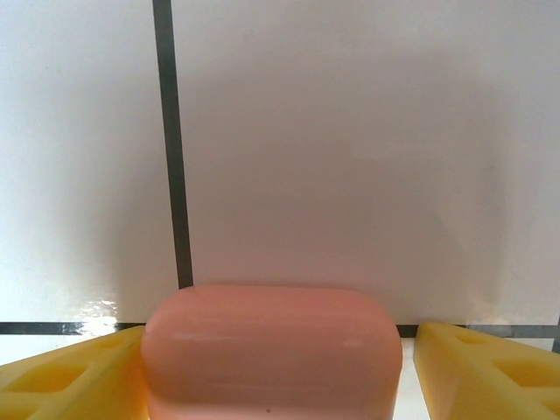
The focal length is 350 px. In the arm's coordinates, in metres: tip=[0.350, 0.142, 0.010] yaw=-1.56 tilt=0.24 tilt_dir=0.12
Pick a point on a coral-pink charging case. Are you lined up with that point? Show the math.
Coral-pink charging case: pixel (271, 350)
Where the gripper would land: (287, 341)
Gap right in the image ≈ -0.003 m
Gap up in the image ≈ 0.011 m, after correcting for the viewing angle (in raw pixels, the point is below the landing spot)
Image right, in the arm's axes = (cos(yaw), sin(yaw)) = (cos(-1.56), sin(-1.56)) = (0.011, -1.000)
Image up, in the arm's axes = (-sin(yaw), cos(yaw)) = (1.000, 0.011)
Move = gap right × image right + gap up × image up = -0.003 × (0.011, -1.000) + 0.011 × (1.000, 0.011) = (0.011, 0.003) m
Goal = tip + move = (0.350, 0.142) + (0.011, 0.003) = (0.361, 0.145) m
Distance to move = √(0.011² + 0.003²) = 0.011 m
Lined up (within 0.02 m)? 0.011 < 0.02, so yes
